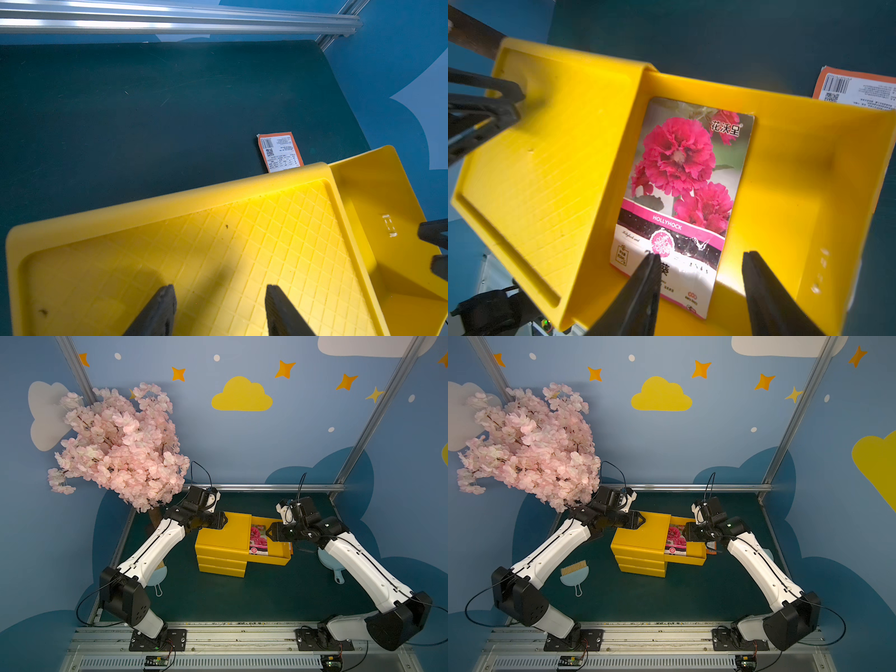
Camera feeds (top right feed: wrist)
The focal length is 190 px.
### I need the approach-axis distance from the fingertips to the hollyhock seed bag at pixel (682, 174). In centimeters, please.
8.7

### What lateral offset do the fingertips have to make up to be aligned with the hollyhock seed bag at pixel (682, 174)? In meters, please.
left 0.019

